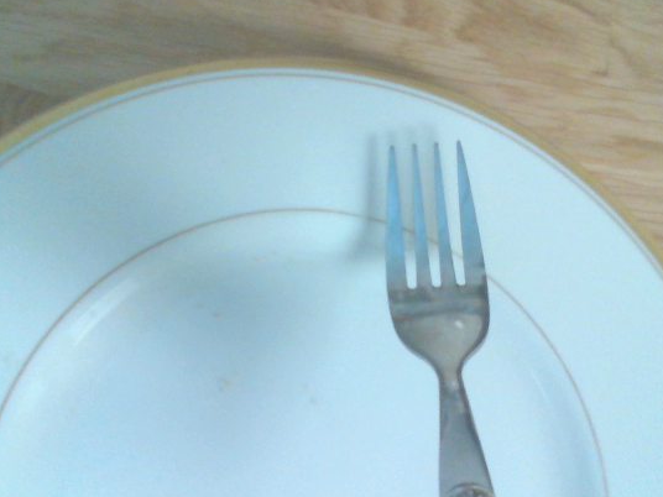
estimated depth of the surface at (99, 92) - 7.6 in.
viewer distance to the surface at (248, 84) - 7.8 in.
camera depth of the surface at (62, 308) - 7.7 in.
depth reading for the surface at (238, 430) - 8.1 in.
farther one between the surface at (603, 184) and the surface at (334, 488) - The surface at (603, 184).
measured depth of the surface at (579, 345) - 8.5 in.
